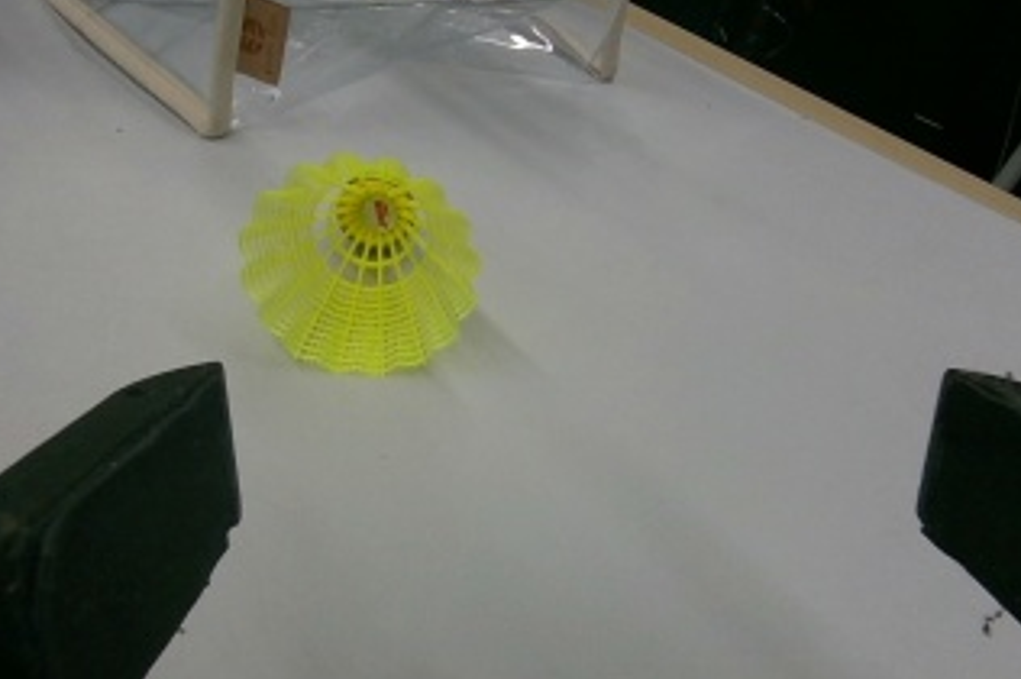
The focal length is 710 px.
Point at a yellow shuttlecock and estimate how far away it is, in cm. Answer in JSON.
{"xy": [363, 260], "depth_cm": 23.0}
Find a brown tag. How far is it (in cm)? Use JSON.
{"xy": [266, 14], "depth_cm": 26.9}
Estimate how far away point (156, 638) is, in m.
0.067
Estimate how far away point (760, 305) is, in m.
0.266
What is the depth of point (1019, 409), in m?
0.076
